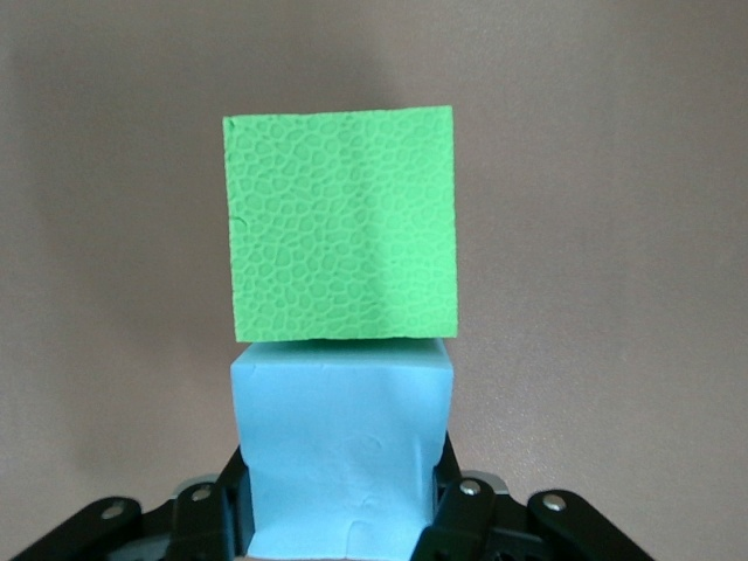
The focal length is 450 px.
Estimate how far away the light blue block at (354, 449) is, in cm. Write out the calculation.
True size ≈ 5.4 cm
Edges: (241, 449), (441, 449)
Size in the image = 441 - 241 = 200 px
Depth = focal length · true size / size in the image = 450 · 5.4 / 200 = 12.2 cm
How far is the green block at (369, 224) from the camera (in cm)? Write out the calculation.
True size ≈ 5.8 cm
Edges: (229, 231), (453, 221)
Size in the image = √((453 - 229)² + (231 - 221)²) = 224 px
Depth = focal length · true size / size in the image = 450 · 5.8 / 224 = 11.7 cm
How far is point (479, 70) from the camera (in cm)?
17.2
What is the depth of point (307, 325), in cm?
11.9
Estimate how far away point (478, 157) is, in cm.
17.4
